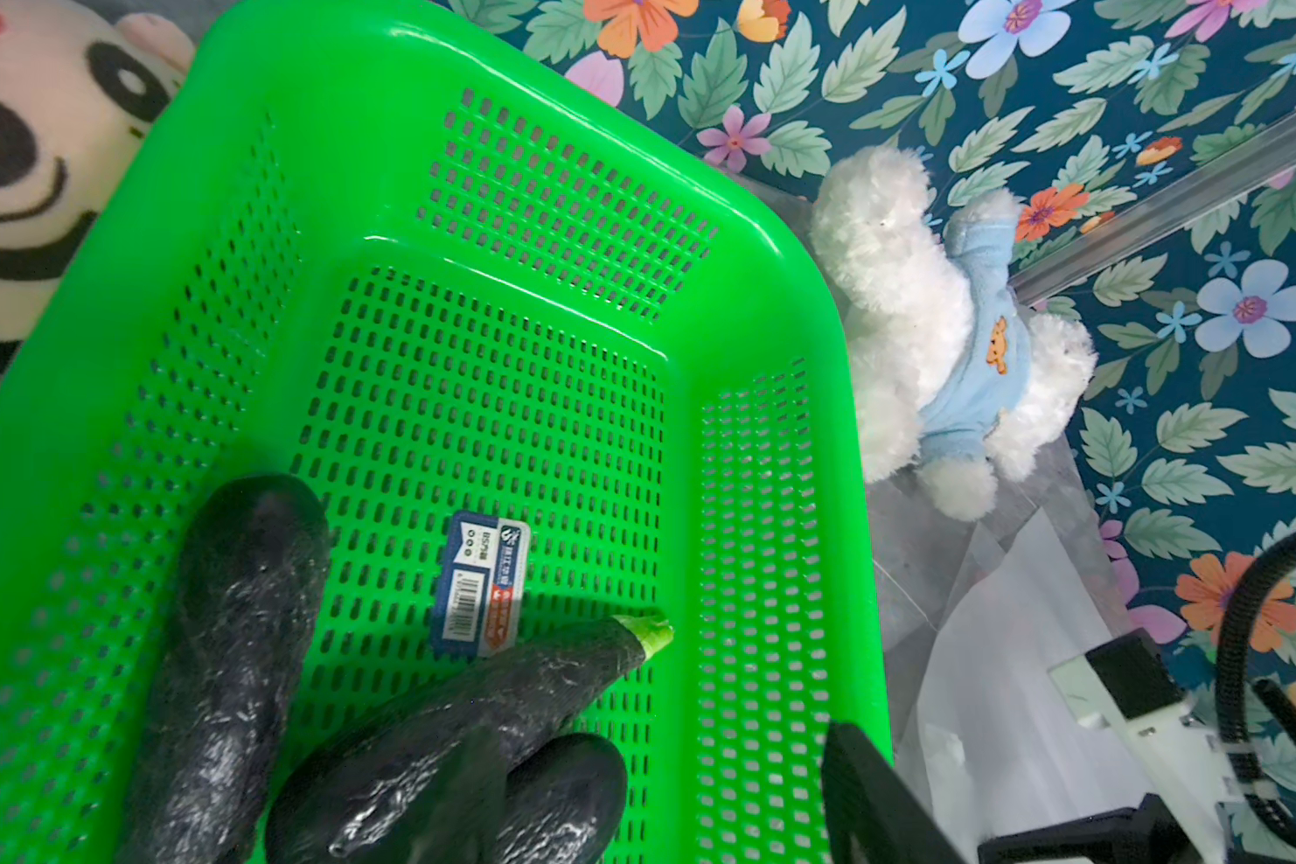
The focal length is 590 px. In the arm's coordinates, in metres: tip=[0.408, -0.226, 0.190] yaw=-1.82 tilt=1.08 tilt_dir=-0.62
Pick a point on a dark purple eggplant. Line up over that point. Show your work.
Dark purple eggplant: at (256, 543)
Going straight down, the gripper lands at: (425, 759)
Gap right in the picture ≈ -0.070 m
Gap up in the picture ≈ 0.055 m
Picture right, in the arm's axes = (cos(yaw), sin(yaw)) = (cos(-1.82), sin(-1.82)) = (-0.247, -0.969)
Picture up, in the arm's axes = (-sin(yaw), cos(yaw)) = (0.969, -0.247)
Move = gap right × picture right + gap up × picture up = -0.070 × (-0.247, -0.969) + 0.055 × (0.969, -0.247) = (0.071, 0.054) m
Target = tip + move = (0.408, -0.226) + (0.071, 0.054) = (0.479, -0.172) m
Distance to move = √(0.071² + 0.054²) = 0.089 m
Lined up before moving (within 0.02 m)? 0.089 ≥ 0.02, so no
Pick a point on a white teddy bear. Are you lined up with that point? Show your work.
White teddy bear: at (973, 379)
Going straight down, the gripper lands at: (425, 759)
Gap right in the picture ≈ 0.306 m
Gap up in the picture ≈ 0.215 m
Picture right, in the arm's axes = (cos(yaw), sin(yaw)) = (cos(-1.82), sin(-1.82)) = (-0.247, -0.969)
Picture up, in the arm's axes = (-sin(yaw), cos(yaw)) = (0.969, -0.247)
Move = gap right × picture right + gap up × picture up = 0.306 × (-0.247, -0.969) + 0.215 × (0.969, -0.247) = (0.133, -0.350) m
Target = tip + move = (0.408, -0.226) + (0.133, -0.350) = (0.541, -0.576) m
Distance to move = √(0.133² + (-0.350)²) = 0.374 m
Lined up (within 0.02 m)? 0.374 ≥ 0.02, so no
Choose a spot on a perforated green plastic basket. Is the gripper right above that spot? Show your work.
Perforated green plastic basket: at (414, 284)
Going straight down, the gripper lands at: (425, 759)
Gap right in the picture ≈ -0.043 m
Gap up in the picture ≈ 0.187 m
Picture right, in the arm's axes = (cos(yaw), sin(yaw)) = (cos(-1.82), sin(-1.82)) = (-0.247, -0.969)
Picture up, in the arm's axes = (-sin(yaw), cos(yaw)) = (0.969, -0.247)
Move = gap right × picture right + gap up × picture up = -0.043 × (-0.247, -0.969) + 0.187 × (0.969, -0.247) = (0.192, -0.005) m
Target = tip + move = (0.408, -0.226) + (0.192, -0.005) = (0.600, -0.231) m
Distance to move = √(0.192² + (-0.005)²) = 0.192 m
Lined up (within 0.02 m)? 0.192 ≥ 0.02, so no
